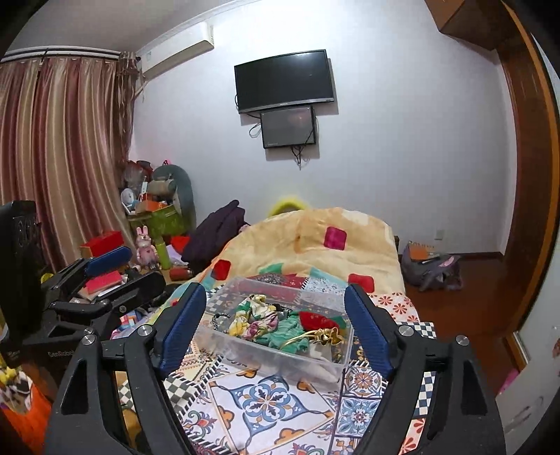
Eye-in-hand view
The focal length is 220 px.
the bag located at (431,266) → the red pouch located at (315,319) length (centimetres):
128
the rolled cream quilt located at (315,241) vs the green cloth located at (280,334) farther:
rolled cream quilt
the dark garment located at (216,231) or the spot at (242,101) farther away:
spot at (242,101)
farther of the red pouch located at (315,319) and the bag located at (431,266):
bag
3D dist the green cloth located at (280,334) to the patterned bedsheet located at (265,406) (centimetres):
12
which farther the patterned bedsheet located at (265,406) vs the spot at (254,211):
spot at (254,211)
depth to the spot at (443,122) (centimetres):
110
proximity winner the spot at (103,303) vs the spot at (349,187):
spot at (103,303)
